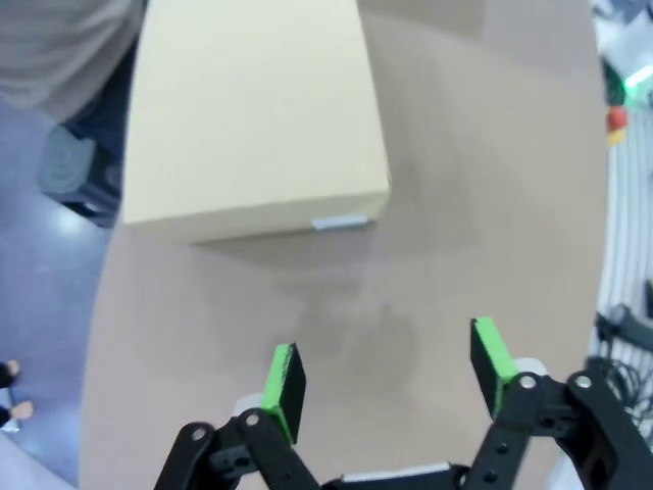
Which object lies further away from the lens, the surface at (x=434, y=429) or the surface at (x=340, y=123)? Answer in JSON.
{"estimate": "surface at (x=434, y=429)"}
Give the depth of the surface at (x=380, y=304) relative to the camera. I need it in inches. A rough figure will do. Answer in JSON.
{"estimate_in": 15}
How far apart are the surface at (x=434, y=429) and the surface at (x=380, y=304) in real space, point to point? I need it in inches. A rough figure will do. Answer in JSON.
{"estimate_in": 6}
